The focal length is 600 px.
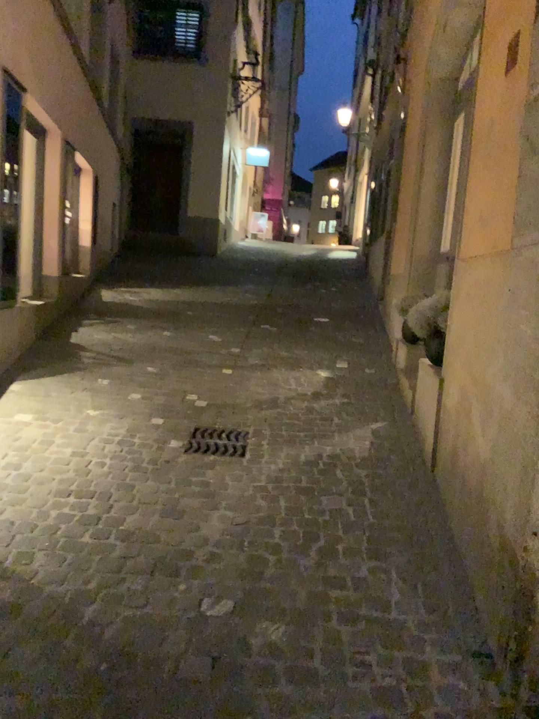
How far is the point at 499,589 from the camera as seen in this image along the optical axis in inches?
77.8

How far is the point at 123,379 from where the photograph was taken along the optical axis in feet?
15.2

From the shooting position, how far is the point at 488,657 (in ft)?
6.40

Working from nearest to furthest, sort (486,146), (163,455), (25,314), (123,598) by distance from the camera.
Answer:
(123,598), (486,146), (163,455), (25,314)

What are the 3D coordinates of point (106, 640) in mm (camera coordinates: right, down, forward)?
(-526, 938, 1944)

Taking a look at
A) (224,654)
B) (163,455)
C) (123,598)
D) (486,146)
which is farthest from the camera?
(163,455)

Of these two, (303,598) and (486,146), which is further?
(486,146)

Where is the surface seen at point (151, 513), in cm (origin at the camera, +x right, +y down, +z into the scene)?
(-54, 75, 275)

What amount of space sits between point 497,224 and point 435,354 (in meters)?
1.11

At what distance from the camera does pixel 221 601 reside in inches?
85.6

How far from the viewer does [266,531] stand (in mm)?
2682

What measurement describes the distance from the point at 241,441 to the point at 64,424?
1095mm

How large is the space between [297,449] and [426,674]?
5.85 ft

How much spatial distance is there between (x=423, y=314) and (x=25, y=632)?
9.56 feet

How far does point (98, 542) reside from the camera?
97.8 inches

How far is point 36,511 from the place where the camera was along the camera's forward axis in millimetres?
2686

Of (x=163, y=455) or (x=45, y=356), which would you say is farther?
(x=45, y=356)

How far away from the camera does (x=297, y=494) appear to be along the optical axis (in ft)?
9.98

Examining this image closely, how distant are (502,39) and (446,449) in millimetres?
1914

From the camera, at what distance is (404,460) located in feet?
11.4

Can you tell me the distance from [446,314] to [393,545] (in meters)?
1.33

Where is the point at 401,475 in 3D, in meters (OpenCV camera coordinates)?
(0.73, 0.68, 3.30)
